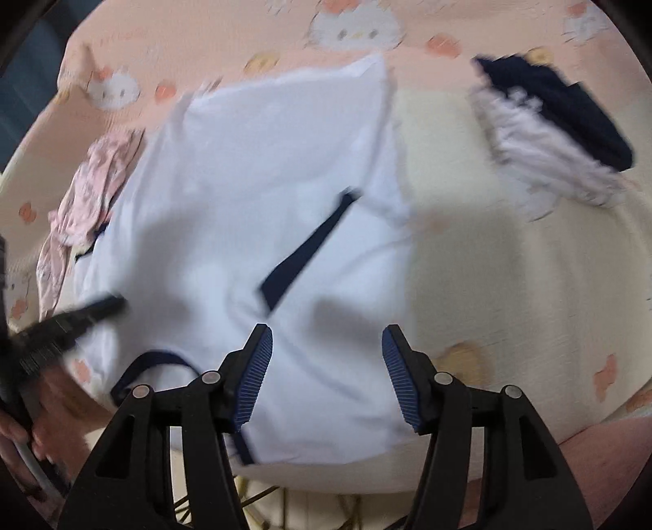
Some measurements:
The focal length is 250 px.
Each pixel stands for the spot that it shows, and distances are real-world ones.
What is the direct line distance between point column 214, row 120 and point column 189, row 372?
around 0.37 m

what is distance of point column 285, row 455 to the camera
around 0.15 m

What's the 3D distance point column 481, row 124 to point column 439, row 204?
around 0.17 m

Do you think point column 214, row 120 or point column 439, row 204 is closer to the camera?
point column 439, row 204

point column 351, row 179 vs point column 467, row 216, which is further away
point column 351, row 179

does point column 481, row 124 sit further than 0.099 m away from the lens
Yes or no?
yes

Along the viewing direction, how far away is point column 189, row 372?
around 0.19 m

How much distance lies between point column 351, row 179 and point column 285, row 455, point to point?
around 0.25 m

